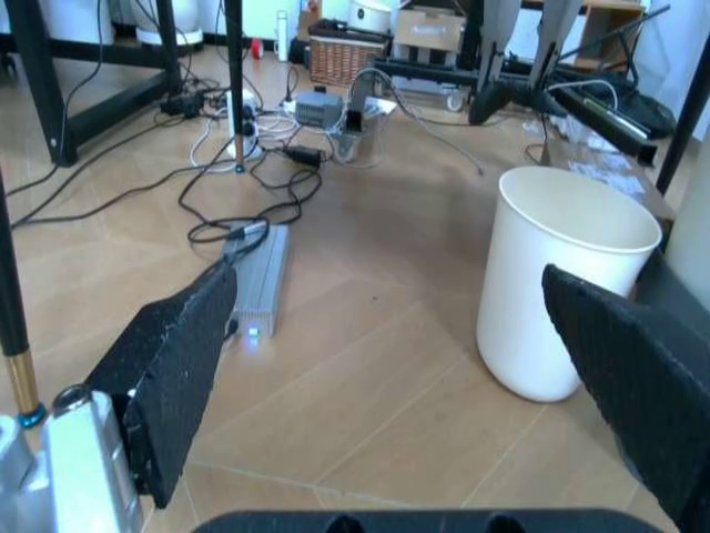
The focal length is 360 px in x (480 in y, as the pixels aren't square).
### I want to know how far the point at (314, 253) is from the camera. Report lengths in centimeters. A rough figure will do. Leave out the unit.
89

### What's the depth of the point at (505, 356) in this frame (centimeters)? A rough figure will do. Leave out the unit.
60

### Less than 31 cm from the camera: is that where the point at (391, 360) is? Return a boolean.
False

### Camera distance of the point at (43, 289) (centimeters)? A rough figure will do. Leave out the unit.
74

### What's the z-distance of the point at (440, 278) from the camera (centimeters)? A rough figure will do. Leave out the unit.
86

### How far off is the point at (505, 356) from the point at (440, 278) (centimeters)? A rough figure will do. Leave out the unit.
28

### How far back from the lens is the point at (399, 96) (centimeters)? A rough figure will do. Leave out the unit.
197

